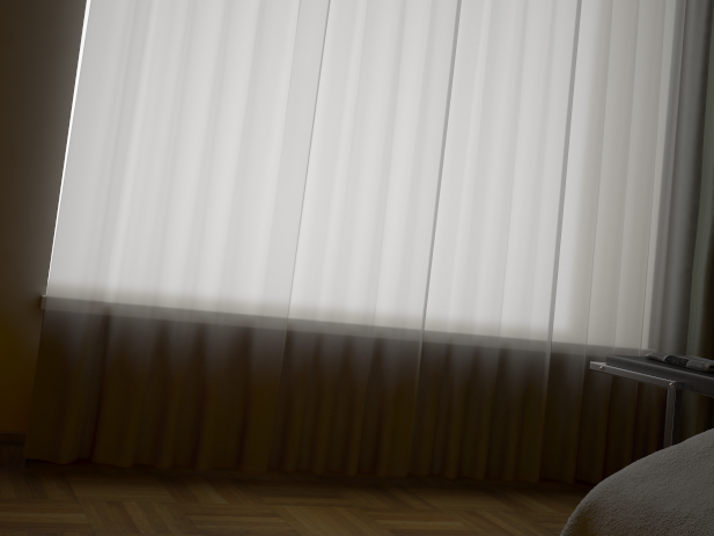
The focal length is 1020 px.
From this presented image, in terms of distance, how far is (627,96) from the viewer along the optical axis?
350 centimetres

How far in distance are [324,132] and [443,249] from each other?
1.78 feet

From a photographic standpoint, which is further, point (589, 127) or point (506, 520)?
point (589, 127)

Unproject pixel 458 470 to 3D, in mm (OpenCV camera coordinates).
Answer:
(312, 622, 3348)

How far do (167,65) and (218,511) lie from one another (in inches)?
48.1

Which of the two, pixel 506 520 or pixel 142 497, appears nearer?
pixel 142 497

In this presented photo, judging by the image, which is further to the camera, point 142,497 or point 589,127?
point 589,127

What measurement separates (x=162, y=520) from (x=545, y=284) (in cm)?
148

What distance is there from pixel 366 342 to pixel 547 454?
0.79 m

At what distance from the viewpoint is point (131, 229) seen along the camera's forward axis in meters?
2.87

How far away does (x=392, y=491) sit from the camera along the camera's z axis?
127 inches

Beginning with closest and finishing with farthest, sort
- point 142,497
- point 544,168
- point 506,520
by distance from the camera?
point 142,497, point 506,520, point 544,168

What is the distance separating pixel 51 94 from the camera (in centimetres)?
282

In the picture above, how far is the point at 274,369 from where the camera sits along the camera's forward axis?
3046 mm

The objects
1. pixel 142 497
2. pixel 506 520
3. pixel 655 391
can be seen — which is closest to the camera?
pixel 142 497

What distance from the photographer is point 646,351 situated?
3650 millimetres

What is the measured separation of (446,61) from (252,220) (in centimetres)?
81

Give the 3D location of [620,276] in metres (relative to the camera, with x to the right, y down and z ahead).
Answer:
(0.88, 0.02, 3.57)

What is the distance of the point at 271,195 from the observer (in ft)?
10.0

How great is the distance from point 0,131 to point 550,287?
1.80 metres

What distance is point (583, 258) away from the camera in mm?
3482

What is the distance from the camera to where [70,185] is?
9.15 feet

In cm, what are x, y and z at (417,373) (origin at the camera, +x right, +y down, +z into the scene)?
(18, 32, 325)
